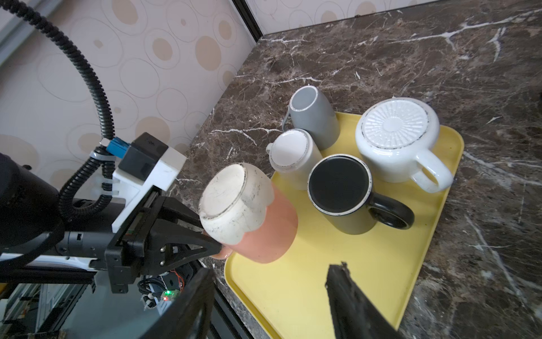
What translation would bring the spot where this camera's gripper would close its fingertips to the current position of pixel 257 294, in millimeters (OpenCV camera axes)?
(-21, 154, 232)

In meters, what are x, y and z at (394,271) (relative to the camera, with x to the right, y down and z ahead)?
(0.162, 0.127, 0.248)

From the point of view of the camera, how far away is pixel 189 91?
2.248 feet

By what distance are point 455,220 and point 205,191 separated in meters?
0.315

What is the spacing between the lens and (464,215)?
24.0cm

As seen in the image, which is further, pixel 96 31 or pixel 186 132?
pixel 186 132

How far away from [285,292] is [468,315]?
21.9 cm

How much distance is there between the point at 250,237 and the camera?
0.654ft

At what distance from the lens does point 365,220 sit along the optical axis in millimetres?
249

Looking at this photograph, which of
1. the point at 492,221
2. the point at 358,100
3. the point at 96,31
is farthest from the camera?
the point at 96,31

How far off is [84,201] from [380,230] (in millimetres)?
374

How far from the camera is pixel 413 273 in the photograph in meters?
0.236

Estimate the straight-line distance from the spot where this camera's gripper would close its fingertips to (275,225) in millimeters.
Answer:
117

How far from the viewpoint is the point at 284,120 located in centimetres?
38.6

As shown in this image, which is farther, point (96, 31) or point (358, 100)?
point (96, 31)

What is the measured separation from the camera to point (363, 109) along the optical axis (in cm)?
38.1

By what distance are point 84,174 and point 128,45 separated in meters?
0.552

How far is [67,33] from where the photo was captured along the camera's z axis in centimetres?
45.6

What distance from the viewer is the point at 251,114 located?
22.42 inches

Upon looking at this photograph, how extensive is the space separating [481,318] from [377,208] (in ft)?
0.474

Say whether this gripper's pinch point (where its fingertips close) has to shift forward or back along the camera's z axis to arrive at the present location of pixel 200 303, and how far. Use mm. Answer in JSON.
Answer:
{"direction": "back", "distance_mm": 17}

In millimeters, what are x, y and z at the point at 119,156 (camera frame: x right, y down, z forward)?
(-138, -9, 174)

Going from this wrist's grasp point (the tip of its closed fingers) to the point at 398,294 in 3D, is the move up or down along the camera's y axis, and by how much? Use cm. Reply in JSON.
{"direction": "down", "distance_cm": 9.8}

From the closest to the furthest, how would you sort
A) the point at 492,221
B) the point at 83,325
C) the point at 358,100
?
1. the point at 492,221
2. the point at 358,100
3. the point at 83,325

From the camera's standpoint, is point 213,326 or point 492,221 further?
point 213,326

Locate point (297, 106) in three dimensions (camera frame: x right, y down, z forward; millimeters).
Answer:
(47, -99, 333)

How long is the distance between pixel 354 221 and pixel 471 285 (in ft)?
0.451
